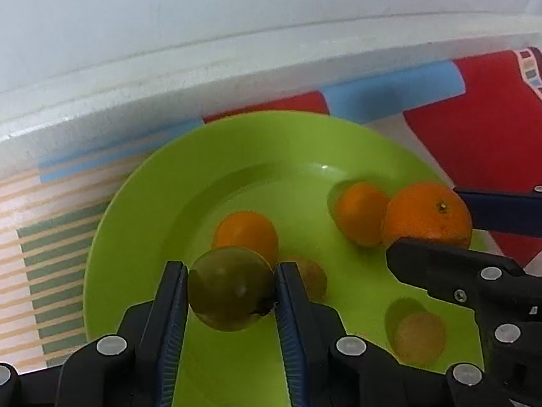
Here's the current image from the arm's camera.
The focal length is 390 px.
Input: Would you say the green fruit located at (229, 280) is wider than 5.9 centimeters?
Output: no
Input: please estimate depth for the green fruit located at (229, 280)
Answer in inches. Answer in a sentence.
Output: In this image, the depth of the green fruit located at (229, 280) is roughly 4.3 inches.
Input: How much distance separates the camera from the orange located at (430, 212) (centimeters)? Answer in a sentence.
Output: From the viewpoint of this photo, the orange located at (430, 212) is 13.5 centimeters away.
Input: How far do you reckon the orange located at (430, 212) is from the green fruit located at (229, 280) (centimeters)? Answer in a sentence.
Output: The distance of the orange located at (430, 212) from the green fruit located at (229, 280) is about 8.3 centimeters.
